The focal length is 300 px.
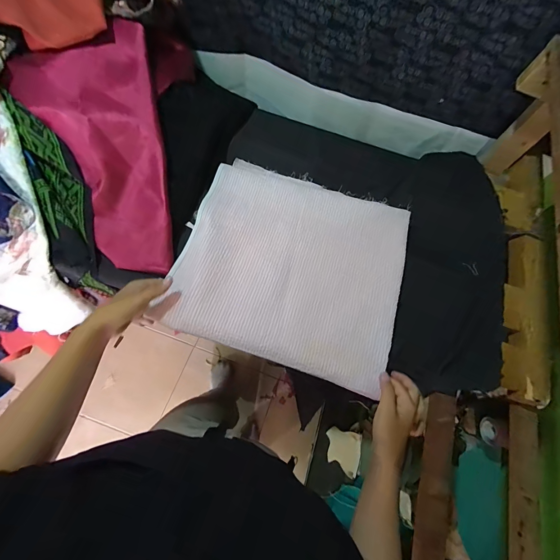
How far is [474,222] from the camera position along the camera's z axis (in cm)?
63.7

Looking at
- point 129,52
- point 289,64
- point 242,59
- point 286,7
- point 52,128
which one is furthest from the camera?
point 242,59

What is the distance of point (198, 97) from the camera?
640mm

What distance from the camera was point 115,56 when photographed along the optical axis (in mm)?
535

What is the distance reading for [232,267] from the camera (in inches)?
20.03

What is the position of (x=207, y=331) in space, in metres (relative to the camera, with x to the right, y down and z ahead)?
(-0.113, 0.081, 0.463)

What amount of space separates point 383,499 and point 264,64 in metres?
1.005

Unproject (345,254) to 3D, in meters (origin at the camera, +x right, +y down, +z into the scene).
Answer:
(0.119, -0.047, 0.548)

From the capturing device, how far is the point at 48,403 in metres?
0.362

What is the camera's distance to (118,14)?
558 millimetres

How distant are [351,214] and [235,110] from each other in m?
0.358

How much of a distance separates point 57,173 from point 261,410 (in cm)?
111.3

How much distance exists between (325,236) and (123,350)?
1141 millimetres

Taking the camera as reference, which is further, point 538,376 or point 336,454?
point 336,454

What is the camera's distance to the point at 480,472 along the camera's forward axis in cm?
69.9

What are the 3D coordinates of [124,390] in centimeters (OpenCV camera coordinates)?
(-65.3, 46.4, 125.9)

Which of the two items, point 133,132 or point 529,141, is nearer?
point 133,132

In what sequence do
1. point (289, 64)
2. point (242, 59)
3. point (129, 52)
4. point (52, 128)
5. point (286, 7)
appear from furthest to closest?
point (242, 59) → point (289, 64) → point (286, 7) → point (129, 52) → point (52, 128)

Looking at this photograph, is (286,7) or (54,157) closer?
(54,157)

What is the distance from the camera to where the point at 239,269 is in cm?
51.0

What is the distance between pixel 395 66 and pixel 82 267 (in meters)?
0.781

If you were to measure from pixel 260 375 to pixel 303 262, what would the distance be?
919mm

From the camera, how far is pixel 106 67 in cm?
52.1
